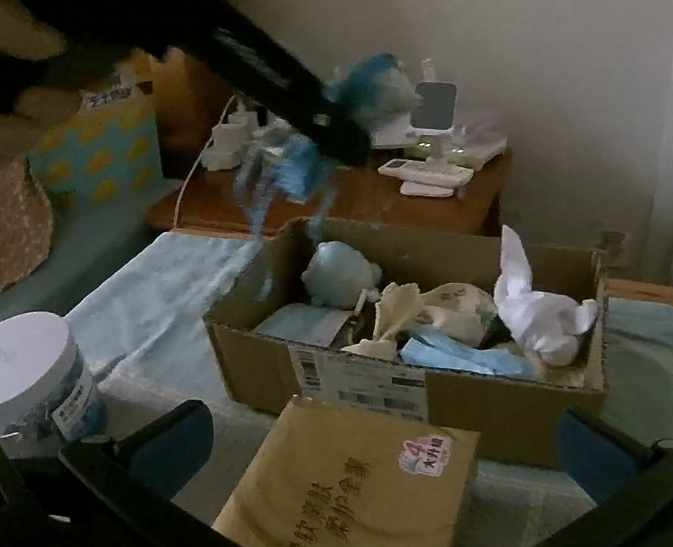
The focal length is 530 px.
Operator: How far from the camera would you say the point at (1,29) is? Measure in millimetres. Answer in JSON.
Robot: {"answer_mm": 138}
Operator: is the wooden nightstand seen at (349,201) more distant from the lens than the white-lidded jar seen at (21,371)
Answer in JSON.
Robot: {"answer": true}
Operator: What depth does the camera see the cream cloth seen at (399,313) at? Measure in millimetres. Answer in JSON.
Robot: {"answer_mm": 337}
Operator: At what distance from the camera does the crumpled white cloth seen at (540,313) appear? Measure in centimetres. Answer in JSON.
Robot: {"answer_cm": 30.1}
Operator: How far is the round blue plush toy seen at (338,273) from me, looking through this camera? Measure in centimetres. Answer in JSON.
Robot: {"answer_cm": 36.7}
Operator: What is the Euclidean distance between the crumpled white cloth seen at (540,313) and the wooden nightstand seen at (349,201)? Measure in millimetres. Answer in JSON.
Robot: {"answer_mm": 463}
